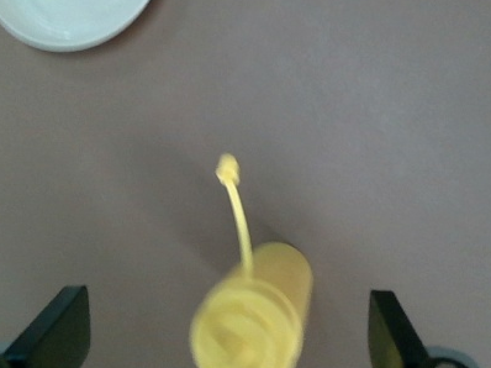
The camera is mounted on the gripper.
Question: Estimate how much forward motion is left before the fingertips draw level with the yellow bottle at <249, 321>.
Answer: 10.3cm.

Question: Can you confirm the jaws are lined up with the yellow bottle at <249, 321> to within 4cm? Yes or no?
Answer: No.

